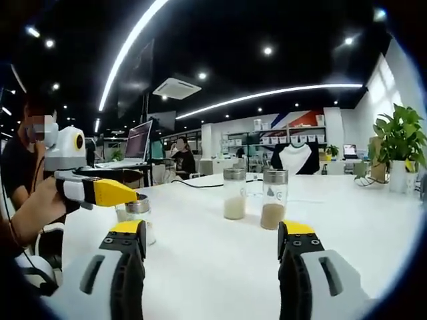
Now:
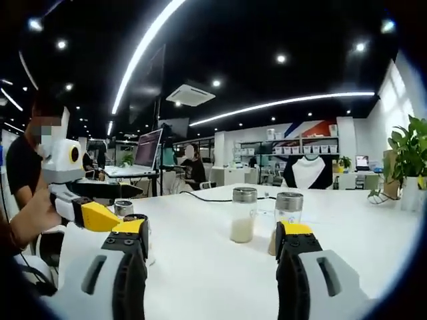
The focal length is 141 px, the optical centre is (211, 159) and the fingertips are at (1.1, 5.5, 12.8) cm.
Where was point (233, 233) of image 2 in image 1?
[226, 211]
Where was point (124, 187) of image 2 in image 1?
[126, 171]
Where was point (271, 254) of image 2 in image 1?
[263, 227]
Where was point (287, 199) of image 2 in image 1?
[273, 173]
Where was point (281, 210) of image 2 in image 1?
[268, 184]
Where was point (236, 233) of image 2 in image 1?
[229, 211]
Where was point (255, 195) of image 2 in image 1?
[244, 175]
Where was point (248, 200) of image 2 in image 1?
[237, 178]
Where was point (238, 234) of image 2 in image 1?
[231, 212]
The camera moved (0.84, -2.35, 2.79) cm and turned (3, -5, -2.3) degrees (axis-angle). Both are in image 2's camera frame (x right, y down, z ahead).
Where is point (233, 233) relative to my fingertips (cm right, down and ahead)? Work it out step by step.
In image 1: (226, 211)
Lens distortion: too large to triangulate
Estimated depth ≈ 28.3 cm
Right of the camera ≈ 5.0 cm
Down from the camera ≈ 16.6 cm
Offset = (right, down, depth) - fingertips = (5.0, 16.6, 28.3) - (1.1, 5.5, 12.8) = (3.9, 11.1, 15.5) cm
Between the fingers? no
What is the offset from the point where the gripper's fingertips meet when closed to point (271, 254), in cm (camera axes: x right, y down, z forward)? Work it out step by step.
In image 1: (263, 227)
Lens distortion: too large to triangulate
Estimated depth ≈ 21.1 cm
Right of the camera ≈ 11.6 cm
Down from the camera ≈ 18.5 cm
Offset = (right, down, depth) - fingertips = (11.6, 18.5, 21.1) - (1.1, 5.5, 12.8) = (10.5, 13.0, 8.3) cm
Between the fingers? no
